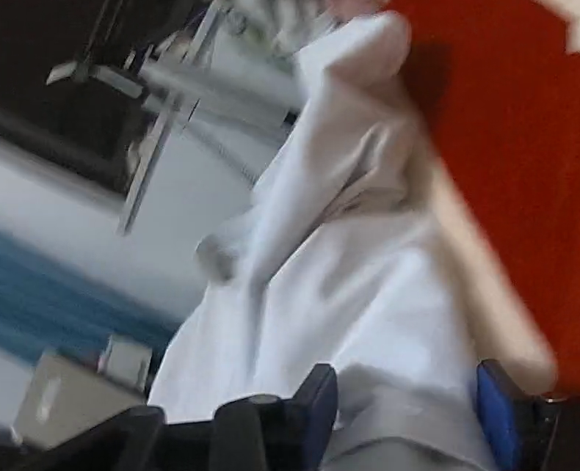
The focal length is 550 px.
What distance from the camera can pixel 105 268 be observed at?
187.8 cm

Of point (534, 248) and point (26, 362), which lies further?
point (26, 362)

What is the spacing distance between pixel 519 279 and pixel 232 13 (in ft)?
3.414

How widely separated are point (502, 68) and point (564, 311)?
0.430 ft

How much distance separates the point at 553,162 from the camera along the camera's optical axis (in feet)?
0.559

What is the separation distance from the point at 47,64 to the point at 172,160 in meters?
0.569

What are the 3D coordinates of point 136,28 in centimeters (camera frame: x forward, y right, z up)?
(160.3, -51.1, 64.7)

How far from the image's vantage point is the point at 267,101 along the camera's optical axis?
4.513 feet

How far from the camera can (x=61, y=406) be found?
1324 millimetres

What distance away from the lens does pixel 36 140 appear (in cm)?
174.5

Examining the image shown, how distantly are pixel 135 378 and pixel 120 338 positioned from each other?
0.549ft

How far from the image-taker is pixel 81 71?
1237 millimetres

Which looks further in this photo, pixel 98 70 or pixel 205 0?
pixel 205 0

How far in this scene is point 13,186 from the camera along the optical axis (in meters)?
1.729

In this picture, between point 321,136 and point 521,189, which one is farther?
point 321,136

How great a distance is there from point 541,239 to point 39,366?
150.2cm

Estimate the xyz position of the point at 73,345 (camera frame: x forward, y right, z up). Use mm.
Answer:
(1888, -819, -394)

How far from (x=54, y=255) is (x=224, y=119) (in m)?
0.952

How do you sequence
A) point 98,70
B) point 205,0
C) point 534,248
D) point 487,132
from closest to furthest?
1. point 534,248
2. point 487,132
3. point 98,70
4. point 205,0

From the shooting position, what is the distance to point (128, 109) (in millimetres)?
1723

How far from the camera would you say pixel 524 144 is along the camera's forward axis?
18.9cm

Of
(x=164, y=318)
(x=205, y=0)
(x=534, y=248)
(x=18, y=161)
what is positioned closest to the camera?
(x=534, y=248)

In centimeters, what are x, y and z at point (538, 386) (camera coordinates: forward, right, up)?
(13.6, 6.8, -4.2)
